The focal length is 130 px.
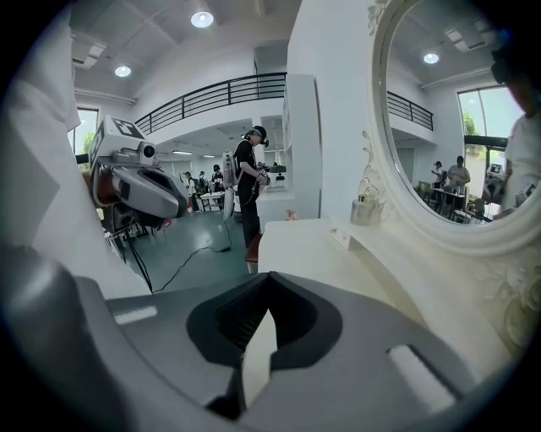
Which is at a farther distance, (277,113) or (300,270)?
(277,113)

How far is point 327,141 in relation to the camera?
34.04 inches

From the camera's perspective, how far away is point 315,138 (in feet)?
3.28

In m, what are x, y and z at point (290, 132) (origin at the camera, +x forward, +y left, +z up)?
(1.036, -0.170, 0.762)

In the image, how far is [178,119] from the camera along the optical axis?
110.79 inches

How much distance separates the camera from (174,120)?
2.83 meters

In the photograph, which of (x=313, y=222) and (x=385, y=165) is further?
(x=313, y=222)

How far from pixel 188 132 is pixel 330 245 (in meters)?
4.44

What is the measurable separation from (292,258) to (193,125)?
433.8 cm

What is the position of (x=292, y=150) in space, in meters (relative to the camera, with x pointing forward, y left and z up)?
(1.065, -0.190, 0.583)

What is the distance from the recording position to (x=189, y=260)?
163.5cm

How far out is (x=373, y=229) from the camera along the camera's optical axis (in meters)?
0.35

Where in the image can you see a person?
(251, 182)

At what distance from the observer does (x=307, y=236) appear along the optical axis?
0.53 metres

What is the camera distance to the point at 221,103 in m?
2.65

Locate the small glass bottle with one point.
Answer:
(365, 208)

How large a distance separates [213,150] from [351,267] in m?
5.13

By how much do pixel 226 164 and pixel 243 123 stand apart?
255.3 cm
